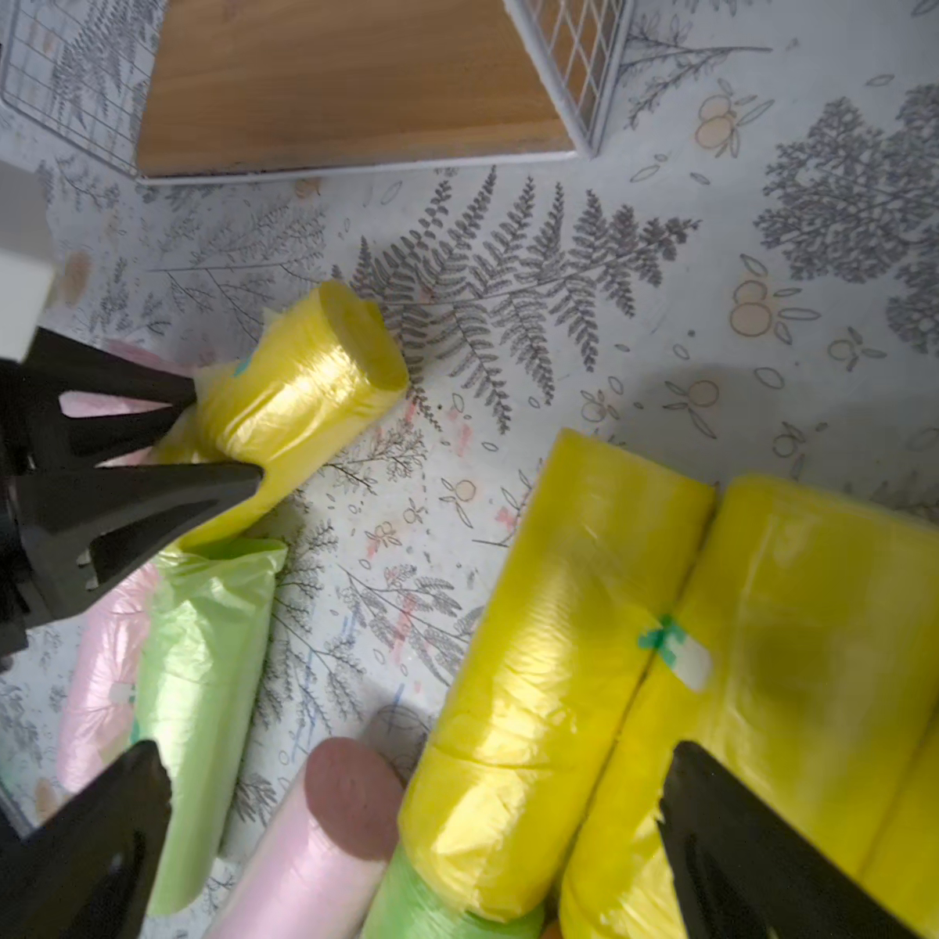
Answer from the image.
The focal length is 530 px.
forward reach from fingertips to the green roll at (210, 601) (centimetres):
11.0
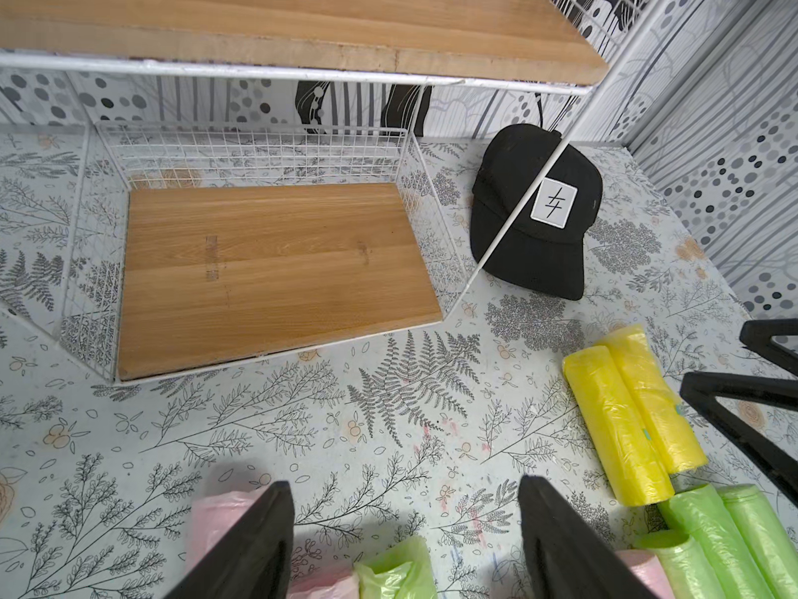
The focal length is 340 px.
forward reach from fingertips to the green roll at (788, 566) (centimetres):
10.3
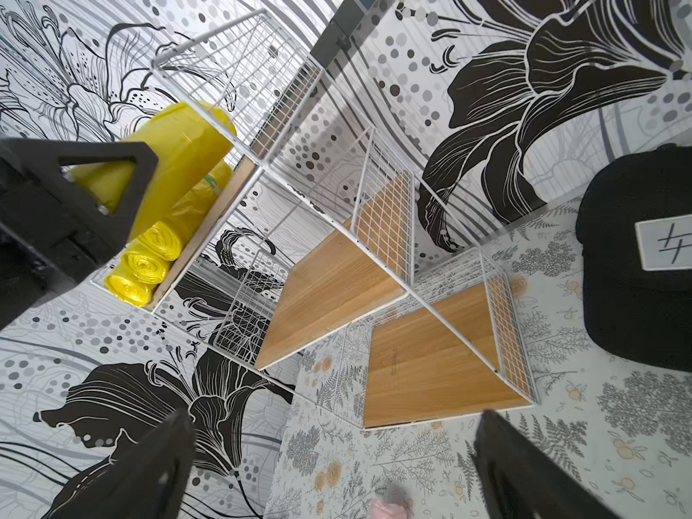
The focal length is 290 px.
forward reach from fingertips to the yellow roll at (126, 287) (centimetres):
23.1
